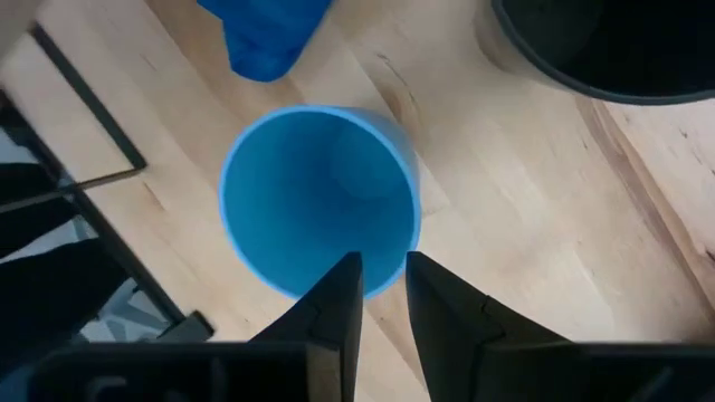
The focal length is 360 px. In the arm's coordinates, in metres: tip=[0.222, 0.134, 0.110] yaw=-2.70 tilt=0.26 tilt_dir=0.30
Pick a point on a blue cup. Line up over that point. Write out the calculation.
Blue cup: pixel (318, 193)
Spot straight below the gripper: (424, 171)
Error right in the picture ≈ -0.059 m
Error up in the picture ≈ -0.011 m
Picture right, in the arm's axes = (cos(yaw), sin(yaw)) = (cos(-2.70), sin(-2.70)) = (-0.904, -0.427)
Picture up, in the arm's axes = (-sin(yaw), cos(yaw)) = (0.427, -0.904)
Move = error right × picture right + error up × picture up = -0.059 × (-0.904, -0.427) + (-0.011) × (0.427, -0.904) = (0.049, 0.035) m
New position = tip + move = (0.222, 0.134) + (0.049, 0.035) = (0.271, 0.169) m
Distance to move = √(0.049² + 0.035²) = 0.060 m
Already lined up (within 0.02 m)? 0.060 ≥ 0.02, so no
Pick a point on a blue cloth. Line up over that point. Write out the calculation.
Blue cloth: pixel (269, 26)
Spot straight below the gripper: (424, 171)
Error right in the picture ≈ -0.090 m
Error up in the picture ≈ 0.083 m
Picture right, in the arm's axes = (cos(yaw), sin(yaw)) = (cos(-2.70), sin(-2.70)) = (-0.904, -0.427)
Picture up, in the arm's axes = (-sin(yaw), cos(yaw)) = (0.427, -0.904)
Move = error right × picture right + error up × picture up = -0.090 × (-0.904, -0.427) + 0.083 × (0.427, -0.904) = (0.117, -0.037) m
New position = tip + move = (0.222, 0.134) + (0.117, -0.037) = (0.339, 0.097) m
Distance to move = √(0.117² + (-0.037)²) = 0.123 m
Already lined up (within 0.02 m)? 0.123 ≥ 0.02, so no
